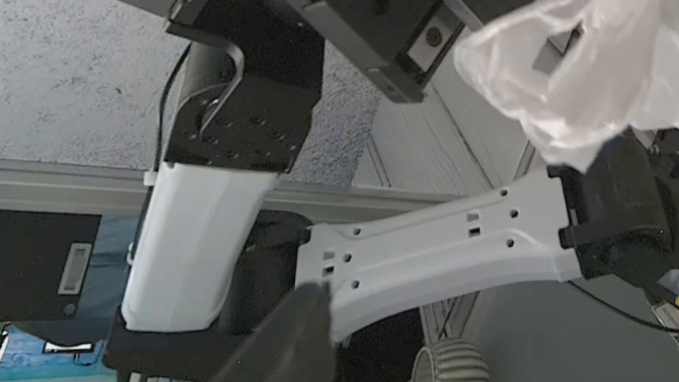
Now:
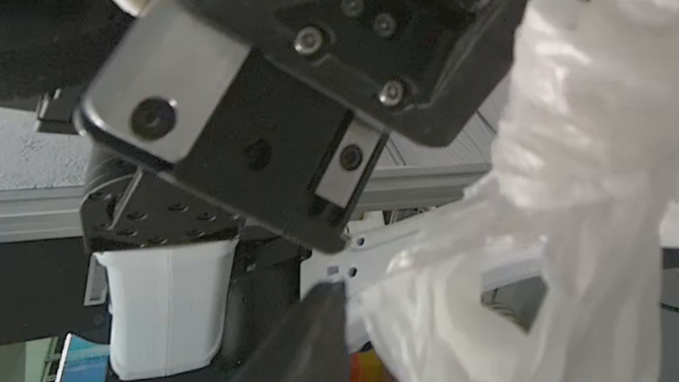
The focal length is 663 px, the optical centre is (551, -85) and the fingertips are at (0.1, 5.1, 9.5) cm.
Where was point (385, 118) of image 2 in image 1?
out of view
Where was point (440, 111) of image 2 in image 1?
out of view
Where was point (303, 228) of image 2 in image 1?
[396, 73]
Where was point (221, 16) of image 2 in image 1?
out of view
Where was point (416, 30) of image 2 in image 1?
out of view
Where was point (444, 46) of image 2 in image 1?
out of view
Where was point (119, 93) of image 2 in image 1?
out of view
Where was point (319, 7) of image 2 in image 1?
out of view
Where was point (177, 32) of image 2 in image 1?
out of view
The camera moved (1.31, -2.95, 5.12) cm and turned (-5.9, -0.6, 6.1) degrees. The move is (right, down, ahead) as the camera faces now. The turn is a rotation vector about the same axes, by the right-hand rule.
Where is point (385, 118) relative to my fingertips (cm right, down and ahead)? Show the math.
In image 1: out of view, so can't triangulate
Estimated depth ≈ 13.9 cm
Right of the camera ≈ -3.5 cm
Down from the camera ≈ 4.0 cm
Offset = (right, down, depth) - fingertips = (-3.5, 4.0, 13.9) - (0.1, 5.1, 9.5) = (-3.6, -1.1, 4.4) cm
Between the fingers? no
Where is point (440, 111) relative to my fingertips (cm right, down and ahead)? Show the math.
In image 1: out of view, so can't triangulate
Estimated depth ≈ 13.8 cm
Right of the camera ≈ -2.3 cm
Down from the camera ≈ 3.8 cm
Offset = (right, down, depth) - fingertips = (-2.3, 3.8, 13.8) - (0.1, 5.1, 9.5) = (-2.4, -1.3, 4.3) cm
Between the fingers? no
